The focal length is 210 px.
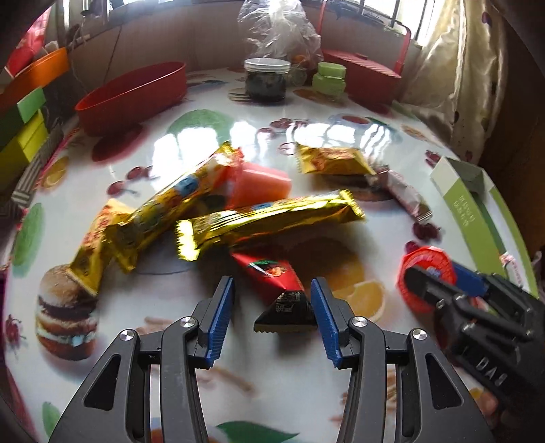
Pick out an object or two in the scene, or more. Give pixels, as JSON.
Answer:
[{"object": "pale curtain", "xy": [453, 68]}, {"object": "low tan wall", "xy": [191, 44]}]

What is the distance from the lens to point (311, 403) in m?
0.090

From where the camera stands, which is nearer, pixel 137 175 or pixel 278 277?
pixel 278 277

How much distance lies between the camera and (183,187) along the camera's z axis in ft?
0.454

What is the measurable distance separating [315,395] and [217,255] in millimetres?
112

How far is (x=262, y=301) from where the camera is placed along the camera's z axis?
0.405ft

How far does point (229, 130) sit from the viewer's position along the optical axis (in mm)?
220

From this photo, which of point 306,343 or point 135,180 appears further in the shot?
point 135,180

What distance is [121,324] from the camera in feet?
0.338

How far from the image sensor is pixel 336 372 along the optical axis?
10.1 centimetres

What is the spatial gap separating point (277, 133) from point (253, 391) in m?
0.240

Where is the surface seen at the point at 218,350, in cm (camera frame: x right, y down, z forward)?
(-2.2, 5.1, 7.5)

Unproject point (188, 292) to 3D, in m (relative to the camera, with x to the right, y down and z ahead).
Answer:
(-0.053, 0.040, 0.122)

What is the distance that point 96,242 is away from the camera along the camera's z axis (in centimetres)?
11.0

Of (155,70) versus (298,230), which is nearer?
(298,230)

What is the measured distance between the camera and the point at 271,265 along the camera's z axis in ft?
0.385

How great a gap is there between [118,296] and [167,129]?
0.204 metres

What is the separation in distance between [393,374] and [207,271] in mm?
148
